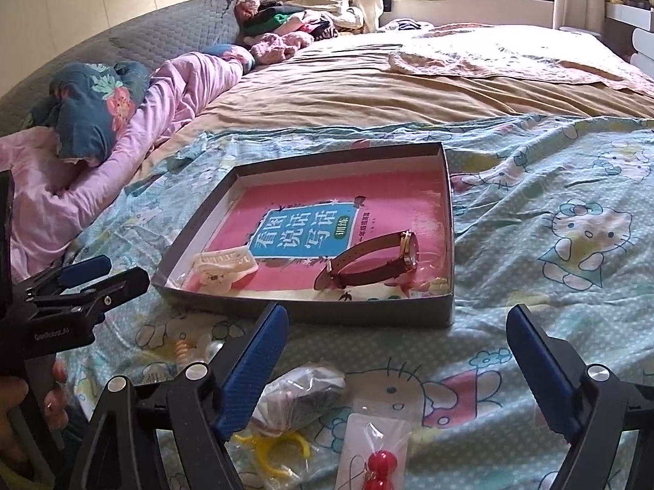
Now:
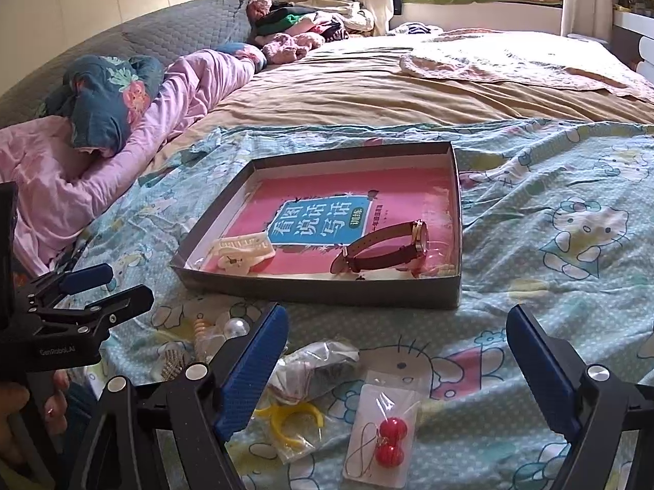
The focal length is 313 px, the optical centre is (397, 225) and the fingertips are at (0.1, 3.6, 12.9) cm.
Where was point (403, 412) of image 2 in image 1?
[393, 444]
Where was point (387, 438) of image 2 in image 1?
[376, 472]
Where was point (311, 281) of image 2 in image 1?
[293, 301]
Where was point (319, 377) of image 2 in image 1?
[302, 407]
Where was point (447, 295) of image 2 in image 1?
[439, 313]
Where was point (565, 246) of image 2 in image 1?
[565, 253]
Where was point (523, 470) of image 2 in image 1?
out of view
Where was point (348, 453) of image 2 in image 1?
[336, 485]
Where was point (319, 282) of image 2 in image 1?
[301, 302]
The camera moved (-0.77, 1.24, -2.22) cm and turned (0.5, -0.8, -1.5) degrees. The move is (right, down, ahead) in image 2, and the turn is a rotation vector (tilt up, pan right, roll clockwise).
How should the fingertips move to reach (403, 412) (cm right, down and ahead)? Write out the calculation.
In image 1: (393, 444)
Lens distortion: too large to triangulate
Estimated depth: about 17.5 cm
Right of the camera: about 0.4 cm
Down from the camera: about 12.0 cm
Offset = (right, down, depth) - fingertips = (0.4, 12.0, 17.5) - (0.1, 3.6, 12.9) = (0.3, 8.4, 4.6) cm
Between the fingers? no
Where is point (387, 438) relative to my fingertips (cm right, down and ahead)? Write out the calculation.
In image 1: (376, 472)
Lens distortion: too large to triangulate
Estimated depth: about 15.6 cm
Right of the camera: about -0.6 cm
Down from the camera: about 12.8 cm
Offset = (right, down, depth) - fingertips = (-0.6, 12.8, 15.6) - (0.1, 3.6, 12.9) = (-0.7, 9.2, 2.7) cm
Between the fingers? no
